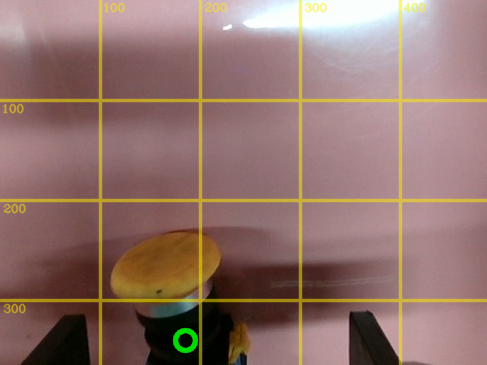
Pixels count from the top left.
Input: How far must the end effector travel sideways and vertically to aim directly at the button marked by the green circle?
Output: Left: 1.2 centimeters and down: 0.1 centimeters
